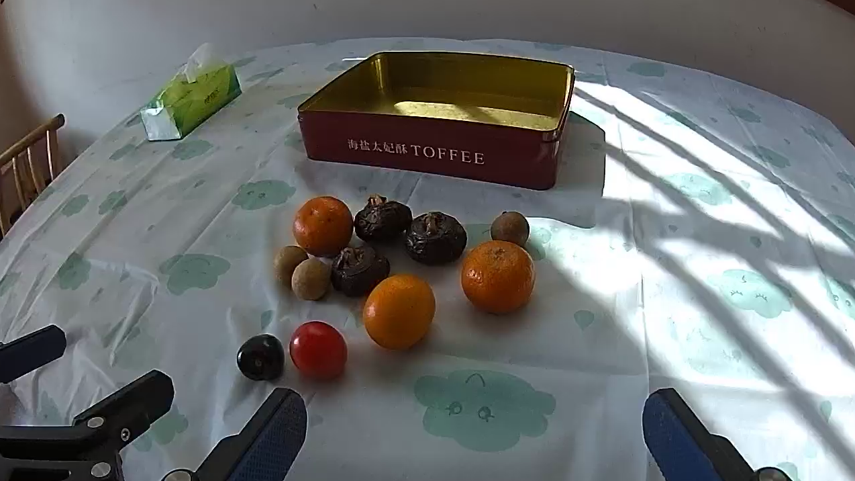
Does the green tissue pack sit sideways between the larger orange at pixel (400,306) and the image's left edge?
Yes

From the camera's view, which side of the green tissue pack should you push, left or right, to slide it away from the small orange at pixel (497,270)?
Right

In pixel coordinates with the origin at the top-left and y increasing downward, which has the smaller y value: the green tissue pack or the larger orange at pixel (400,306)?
The green tissue pack

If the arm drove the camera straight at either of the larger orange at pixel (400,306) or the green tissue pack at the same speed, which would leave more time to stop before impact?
The green tissue pack

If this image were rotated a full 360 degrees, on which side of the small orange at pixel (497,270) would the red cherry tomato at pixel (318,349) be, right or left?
Left

